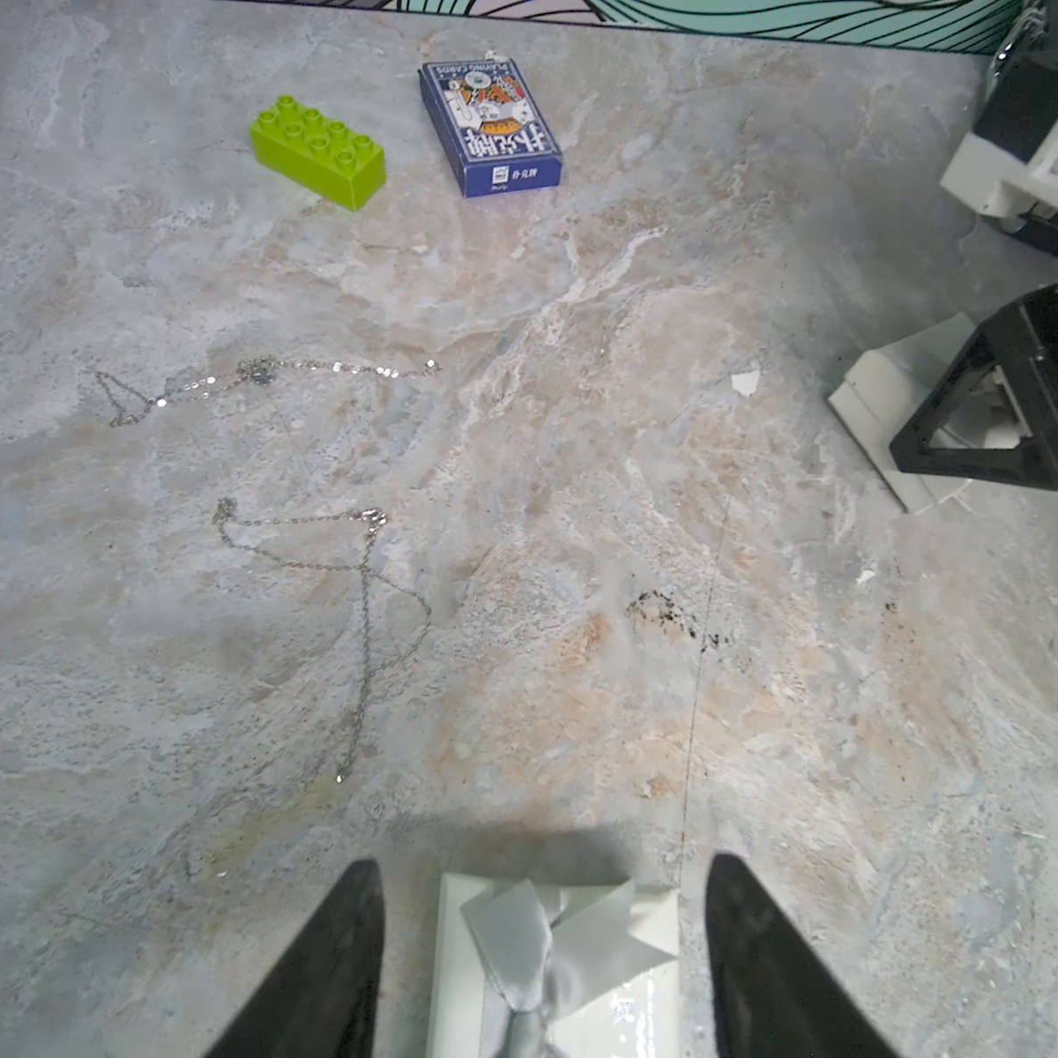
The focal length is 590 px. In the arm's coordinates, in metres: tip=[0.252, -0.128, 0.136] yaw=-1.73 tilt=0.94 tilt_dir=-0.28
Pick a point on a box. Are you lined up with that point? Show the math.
Box: at (493, 130)
Where the gripper would land if lowered straight down: (488, 863)
Error right in the picture ≈ -0.011 m
Error up in the picture ≈ 0.355 m
Picture right, in the arm's axes = (cos(yaw), sin(yaw)) = (cos(-1.73), sin(-1.73)) = (-0.159, -0.987)
Picture up, in the arm's axes = (-sin(yaw), cos(yaw)) = (0.987, -0.159)
Move = error right * picture right + error up * picture up = -0.011 * (-0.159, -0.987) + 0.355 * (0.987, -0.159) = (0.352, -0.046) m
Target = tip + move = (0.252, -0.128) + (0.352, -0.046) = (0.604, -0.174) m
Length of the move = sqrt(0.352^2 + (-0.046)^2) = 0.355 m
Lined up (within 0.02 m)? 0.355 >= 0.02, so no
